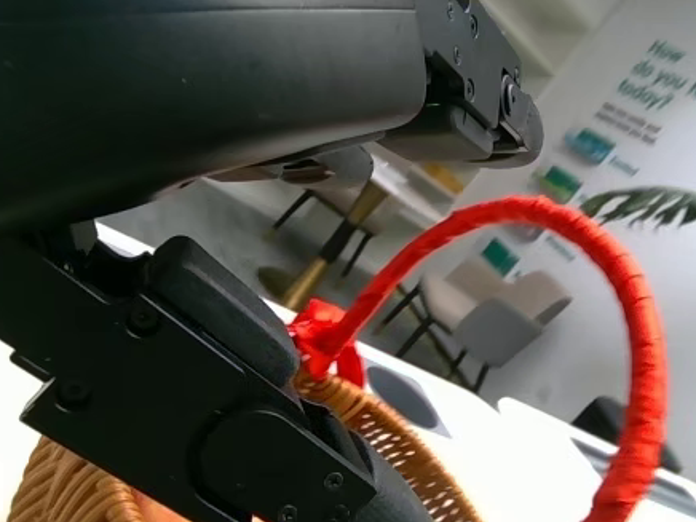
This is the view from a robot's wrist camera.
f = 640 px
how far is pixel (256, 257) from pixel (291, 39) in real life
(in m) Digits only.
2.89

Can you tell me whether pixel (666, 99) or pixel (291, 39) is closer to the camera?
pixel (291, 39)

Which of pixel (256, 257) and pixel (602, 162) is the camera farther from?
pixel (602, 162)

